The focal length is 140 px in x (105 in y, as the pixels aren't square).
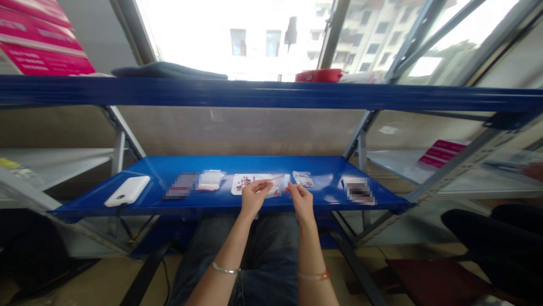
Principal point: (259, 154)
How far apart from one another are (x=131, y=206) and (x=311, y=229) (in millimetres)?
522

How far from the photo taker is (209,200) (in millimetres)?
473

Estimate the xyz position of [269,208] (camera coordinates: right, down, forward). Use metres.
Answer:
(0.047, 0.340, 0.638)

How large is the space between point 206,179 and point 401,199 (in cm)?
69.9

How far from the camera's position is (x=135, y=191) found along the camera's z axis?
0.454m

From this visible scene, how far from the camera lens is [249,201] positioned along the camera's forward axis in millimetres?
317

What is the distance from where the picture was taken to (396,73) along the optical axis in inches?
20.20

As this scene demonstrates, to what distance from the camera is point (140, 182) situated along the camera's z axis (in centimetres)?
49.5

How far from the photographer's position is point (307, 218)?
0.997 feet

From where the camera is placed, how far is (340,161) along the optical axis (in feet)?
2.671

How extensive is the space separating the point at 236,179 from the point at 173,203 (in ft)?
0.784

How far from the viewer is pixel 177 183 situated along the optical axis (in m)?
0.491

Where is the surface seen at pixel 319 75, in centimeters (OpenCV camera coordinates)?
(10.6, -18.6, 24.1)

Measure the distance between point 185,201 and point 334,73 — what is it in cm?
61.1

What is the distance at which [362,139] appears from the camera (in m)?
0.688

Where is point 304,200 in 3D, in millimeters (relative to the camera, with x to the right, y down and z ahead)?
(109, 150, 325)
